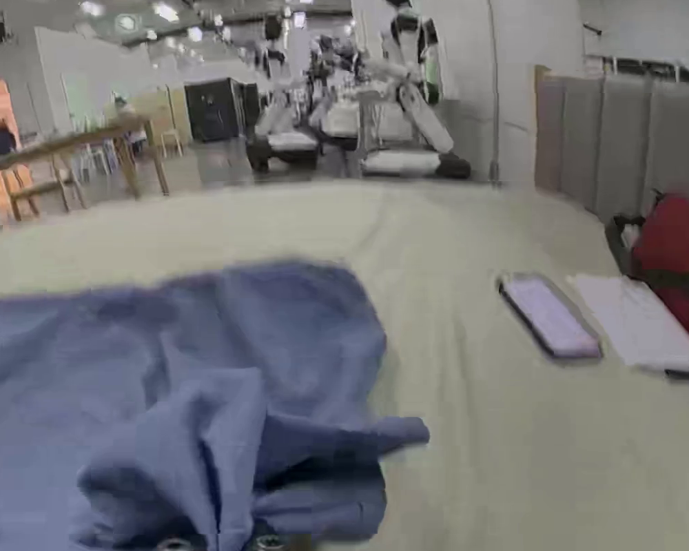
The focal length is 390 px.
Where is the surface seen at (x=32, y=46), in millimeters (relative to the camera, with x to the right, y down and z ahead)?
(-4828, -4444, 4627)

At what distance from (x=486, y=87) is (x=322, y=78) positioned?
1.560 meters

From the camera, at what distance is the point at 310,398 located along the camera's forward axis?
28.9cm

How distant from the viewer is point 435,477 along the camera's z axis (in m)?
0.248

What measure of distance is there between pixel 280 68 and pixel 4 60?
5679 millimetres

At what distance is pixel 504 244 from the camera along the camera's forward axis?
0.663 m

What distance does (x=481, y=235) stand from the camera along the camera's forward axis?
705mm

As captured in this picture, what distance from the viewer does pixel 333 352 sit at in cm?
34.3

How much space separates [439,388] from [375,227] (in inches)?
17.14

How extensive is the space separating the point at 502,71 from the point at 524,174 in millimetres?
848

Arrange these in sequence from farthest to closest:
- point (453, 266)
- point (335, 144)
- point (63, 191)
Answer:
point (335, 144), point (63, 191), point (453, 266)

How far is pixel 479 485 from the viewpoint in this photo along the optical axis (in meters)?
0.243

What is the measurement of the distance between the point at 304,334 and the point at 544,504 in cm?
25.1

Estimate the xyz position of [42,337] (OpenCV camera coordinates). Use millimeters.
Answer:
(-345, 59, 352)

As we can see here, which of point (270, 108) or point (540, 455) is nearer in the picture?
point (540, 455)

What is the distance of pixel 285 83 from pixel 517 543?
153.29 inches

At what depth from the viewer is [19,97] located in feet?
16.176

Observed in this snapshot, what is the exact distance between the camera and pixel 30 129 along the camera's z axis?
521.4 cm

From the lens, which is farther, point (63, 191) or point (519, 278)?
point (63, 191)

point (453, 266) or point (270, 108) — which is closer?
point (453, 266)

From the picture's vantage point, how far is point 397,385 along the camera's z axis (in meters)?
0.335

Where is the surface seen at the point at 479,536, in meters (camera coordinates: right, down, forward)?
(0.098, 0.155, 0.207)

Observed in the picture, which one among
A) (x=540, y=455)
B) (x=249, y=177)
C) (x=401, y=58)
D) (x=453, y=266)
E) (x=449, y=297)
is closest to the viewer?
(x=540, y=455)
